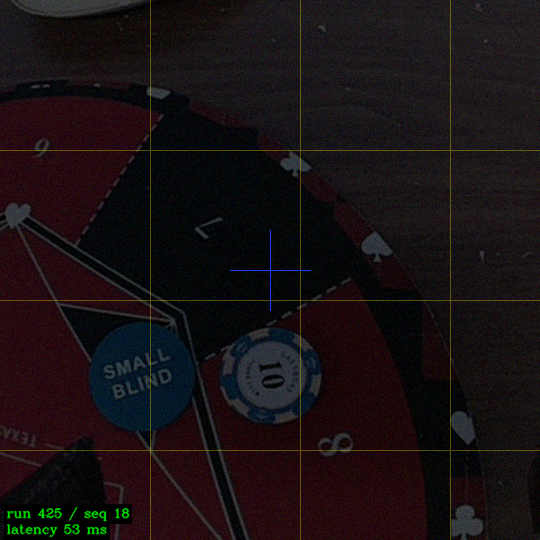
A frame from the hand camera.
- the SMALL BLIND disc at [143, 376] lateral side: left
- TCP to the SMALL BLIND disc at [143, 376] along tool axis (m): 0.093
